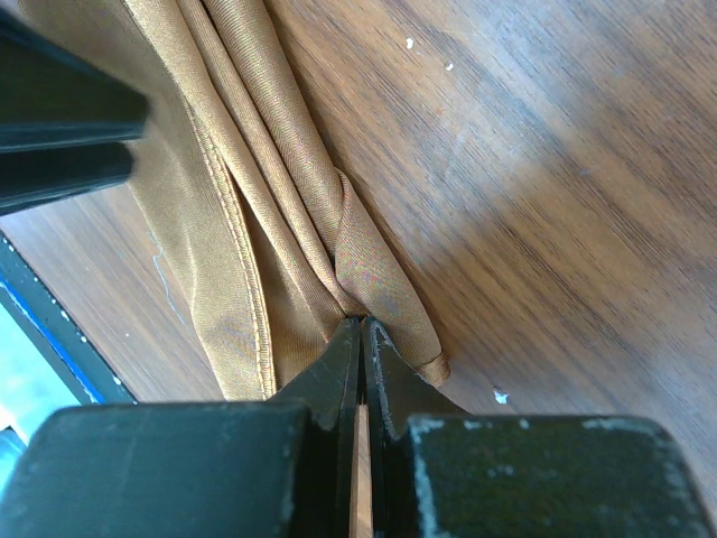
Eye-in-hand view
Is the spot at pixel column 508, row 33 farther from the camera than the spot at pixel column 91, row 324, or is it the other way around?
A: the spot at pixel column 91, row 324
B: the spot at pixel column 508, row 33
A

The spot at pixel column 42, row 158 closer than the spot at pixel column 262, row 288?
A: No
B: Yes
B

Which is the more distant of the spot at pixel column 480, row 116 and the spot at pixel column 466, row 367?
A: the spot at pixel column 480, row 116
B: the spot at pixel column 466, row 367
B

